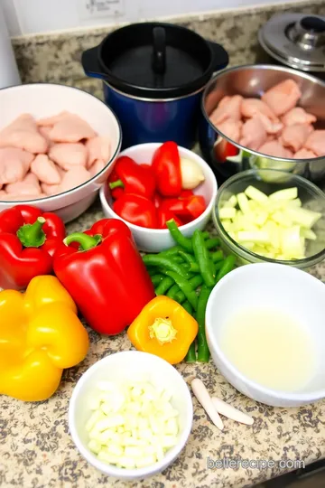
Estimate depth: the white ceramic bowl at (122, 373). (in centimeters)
66 cm
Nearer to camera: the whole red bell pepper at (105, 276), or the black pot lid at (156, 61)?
the whole red bell pepper
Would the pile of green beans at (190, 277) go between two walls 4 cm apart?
nope
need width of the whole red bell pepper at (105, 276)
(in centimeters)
8 cm
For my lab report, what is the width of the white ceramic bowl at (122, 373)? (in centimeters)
12 cm
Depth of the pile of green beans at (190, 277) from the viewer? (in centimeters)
74 cm
